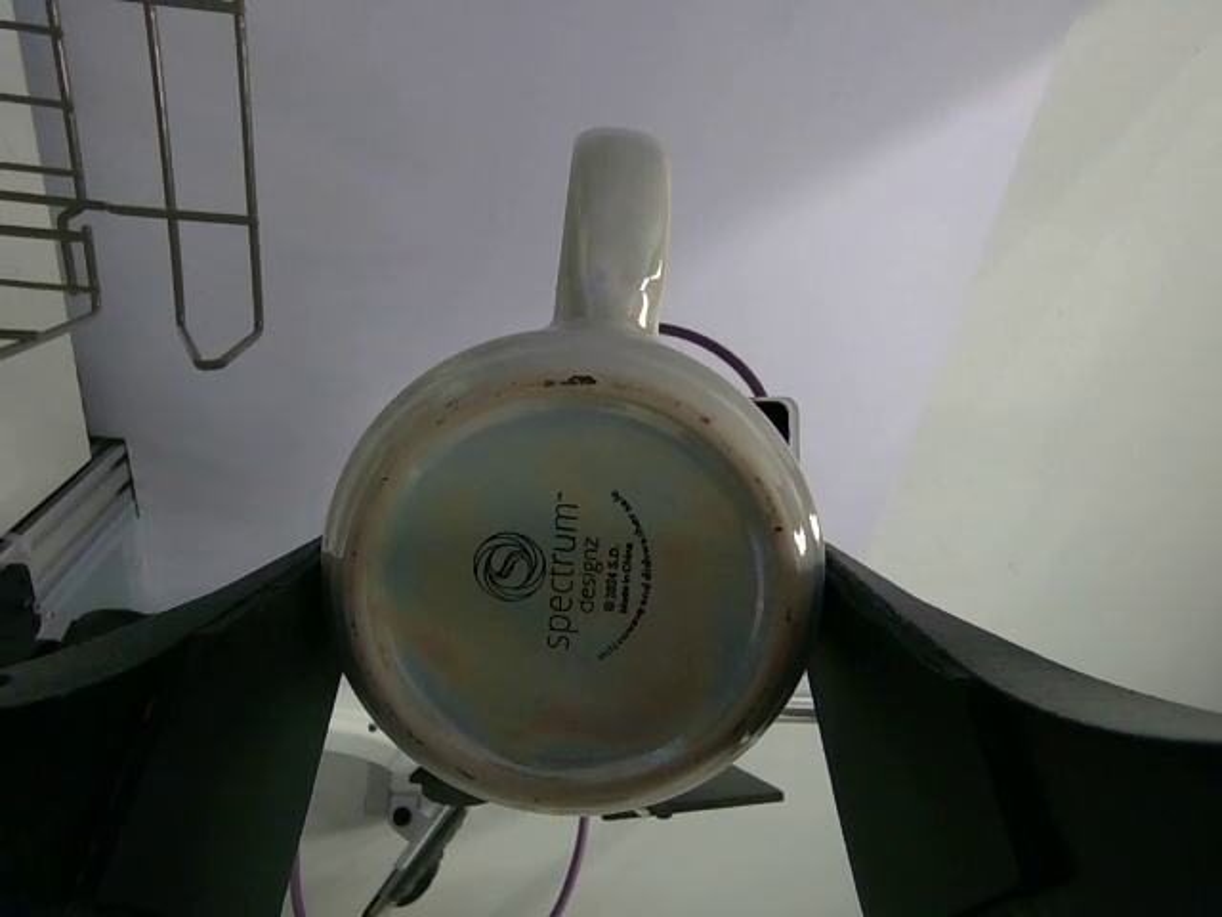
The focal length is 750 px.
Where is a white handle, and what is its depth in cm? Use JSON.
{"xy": [617, 218], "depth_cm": 14.3}
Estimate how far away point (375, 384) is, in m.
0.754
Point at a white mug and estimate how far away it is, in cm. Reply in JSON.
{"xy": [575, 545], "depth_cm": 11.5}
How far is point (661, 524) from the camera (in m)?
0.114
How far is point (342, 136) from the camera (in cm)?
64.5
